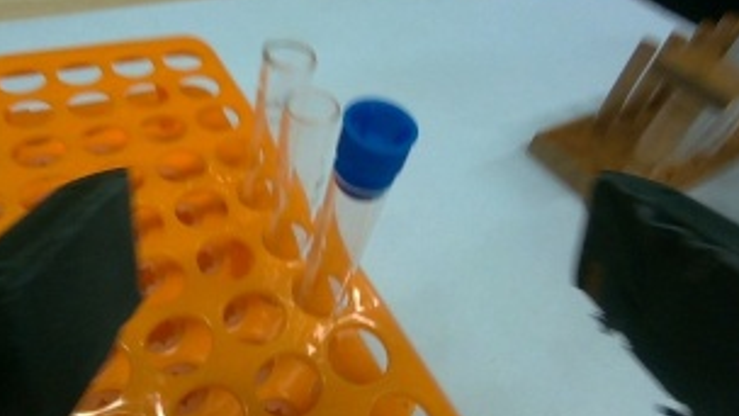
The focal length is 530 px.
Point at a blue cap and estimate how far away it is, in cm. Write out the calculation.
Pixel: (378, 125)
Edges: (367, 189), (384, 103)
Size in the image = sqrt((384 - 367)**2 + (189 - 103)**2) = 88 px
Physical size ~ 1.9 cm
Distance = focal length * physical size / size in the image = 530 * 1.9 / 88 = 11.4 cm
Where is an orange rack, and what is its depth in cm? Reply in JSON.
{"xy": [246, 385], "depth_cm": 13.8}
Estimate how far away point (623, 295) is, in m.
0.08
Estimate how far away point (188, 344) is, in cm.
14.8
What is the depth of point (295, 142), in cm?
14.5
